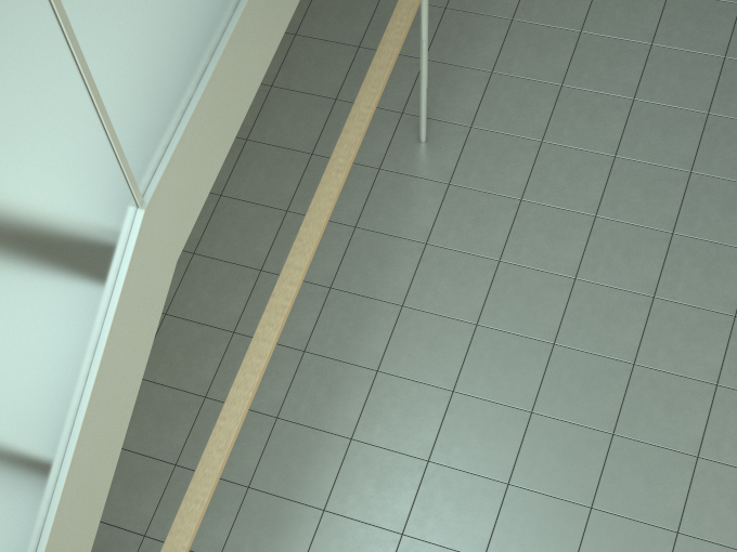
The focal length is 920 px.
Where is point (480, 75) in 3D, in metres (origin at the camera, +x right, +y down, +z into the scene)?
(0.50, -0.87, 4.70)

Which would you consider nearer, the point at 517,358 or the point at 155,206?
the point at 155,206

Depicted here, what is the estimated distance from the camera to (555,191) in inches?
169

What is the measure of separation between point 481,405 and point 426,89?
4.53 ft

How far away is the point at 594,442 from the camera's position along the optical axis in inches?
142

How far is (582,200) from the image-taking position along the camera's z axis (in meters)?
4.27

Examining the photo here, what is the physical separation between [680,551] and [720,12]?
8.59ft

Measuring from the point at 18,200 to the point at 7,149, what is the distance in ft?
0.32

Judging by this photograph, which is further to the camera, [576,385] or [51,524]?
[576,385]

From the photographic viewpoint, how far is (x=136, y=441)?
3.72 metres

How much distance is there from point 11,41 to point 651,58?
11.7 feet

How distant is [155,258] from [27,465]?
2.06ft

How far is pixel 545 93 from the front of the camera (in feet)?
15.1

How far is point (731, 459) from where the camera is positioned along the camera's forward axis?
354 centimetres

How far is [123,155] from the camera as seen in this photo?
2129 mm

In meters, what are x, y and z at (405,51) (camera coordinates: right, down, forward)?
(0.16, -1.00, 4.82)

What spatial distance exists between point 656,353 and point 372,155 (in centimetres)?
155

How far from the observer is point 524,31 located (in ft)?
15.9

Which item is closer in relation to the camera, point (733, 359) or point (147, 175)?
point (147, 175)

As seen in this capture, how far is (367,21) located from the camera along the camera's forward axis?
494cm

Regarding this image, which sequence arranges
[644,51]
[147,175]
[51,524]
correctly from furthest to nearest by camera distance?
1. [644,51]
2. [147,175]
3. [51,524]

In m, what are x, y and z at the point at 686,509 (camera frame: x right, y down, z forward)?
(1.20, 0.86, 3.43)

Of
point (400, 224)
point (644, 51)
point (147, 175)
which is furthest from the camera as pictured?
point (644, 51)
